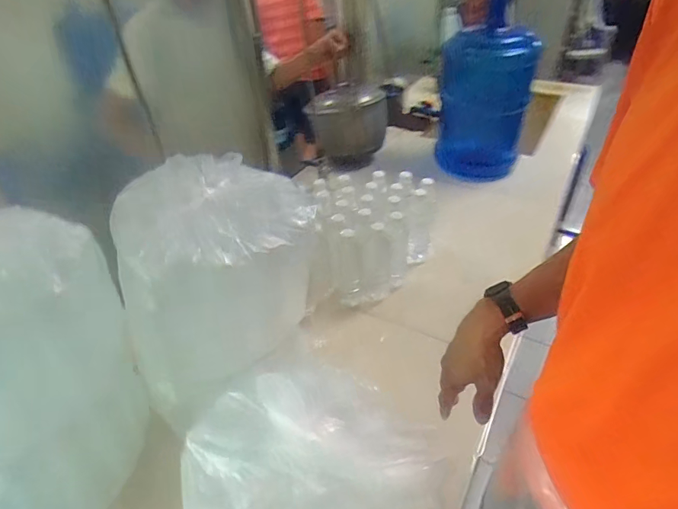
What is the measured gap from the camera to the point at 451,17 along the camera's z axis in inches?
77.99

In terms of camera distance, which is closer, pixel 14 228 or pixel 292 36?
pixel 14 228

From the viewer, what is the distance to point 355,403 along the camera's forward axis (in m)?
0.541

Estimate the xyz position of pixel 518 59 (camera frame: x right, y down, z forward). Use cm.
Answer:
(48.1, -52.4, 120.0)

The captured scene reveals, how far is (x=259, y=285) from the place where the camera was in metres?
0.558

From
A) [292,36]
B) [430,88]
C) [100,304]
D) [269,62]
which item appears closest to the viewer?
[100,304]

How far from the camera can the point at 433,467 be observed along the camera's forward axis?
432 mm

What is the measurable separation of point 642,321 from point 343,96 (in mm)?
1188

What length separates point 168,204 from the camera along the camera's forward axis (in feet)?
1.756

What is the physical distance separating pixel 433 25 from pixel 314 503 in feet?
8.040

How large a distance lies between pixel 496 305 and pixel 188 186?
403 millimetres

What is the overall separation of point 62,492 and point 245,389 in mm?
253

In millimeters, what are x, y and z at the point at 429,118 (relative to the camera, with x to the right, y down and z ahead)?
(352, -530, 1747)

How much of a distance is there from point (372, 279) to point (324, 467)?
0.492 metres

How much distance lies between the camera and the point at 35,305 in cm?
46.1

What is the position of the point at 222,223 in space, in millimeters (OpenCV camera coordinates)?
(-138, -36, 529)

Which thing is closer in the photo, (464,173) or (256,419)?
(256,419)

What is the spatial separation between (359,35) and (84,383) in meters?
1.567

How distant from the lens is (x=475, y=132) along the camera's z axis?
4.357ft

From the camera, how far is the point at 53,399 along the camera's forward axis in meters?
0.500

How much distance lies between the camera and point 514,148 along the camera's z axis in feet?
4.458

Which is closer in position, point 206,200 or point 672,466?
point 672,466

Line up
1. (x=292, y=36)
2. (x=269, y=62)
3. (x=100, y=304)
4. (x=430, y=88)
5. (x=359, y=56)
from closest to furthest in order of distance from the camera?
(x=100, y=304), (x=269, y=62), (x=359, y=56), (x=430, y=88), (x=292, y=36)
